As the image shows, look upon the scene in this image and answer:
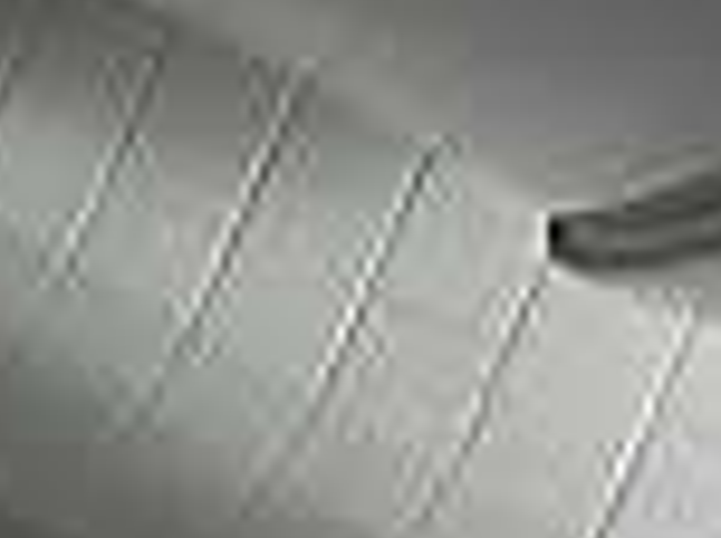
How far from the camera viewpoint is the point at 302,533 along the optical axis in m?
0.448

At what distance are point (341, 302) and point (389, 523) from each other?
0.383ft

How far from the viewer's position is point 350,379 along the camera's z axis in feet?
1.504

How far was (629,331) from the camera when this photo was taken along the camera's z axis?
1.531 ft

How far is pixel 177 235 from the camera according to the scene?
0.464m

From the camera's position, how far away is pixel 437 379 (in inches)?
18.11

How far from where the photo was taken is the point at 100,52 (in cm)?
47.5

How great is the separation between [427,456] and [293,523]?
78mm

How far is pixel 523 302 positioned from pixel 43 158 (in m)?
0.272

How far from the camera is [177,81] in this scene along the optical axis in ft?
1.553

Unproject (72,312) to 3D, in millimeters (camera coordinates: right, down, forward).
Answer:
(-159, 24, 457)

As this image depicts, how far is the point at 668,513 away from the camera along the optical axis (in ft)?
1.496

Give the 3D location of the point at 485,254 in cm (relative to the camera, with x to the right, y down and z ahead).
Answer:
(6.2, -0.7, 46.6)

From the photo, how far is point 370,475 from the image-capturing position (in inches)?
17.85

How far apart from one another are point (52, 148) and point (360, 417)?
0.745 feet

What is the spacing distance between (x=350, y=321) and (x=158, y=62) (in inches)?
7.07

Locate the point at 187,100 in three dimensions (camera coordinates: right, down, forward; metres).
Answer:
(-0.096, -0.093, 0.472)

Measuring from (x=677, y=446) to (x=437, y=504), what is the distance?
0.120m
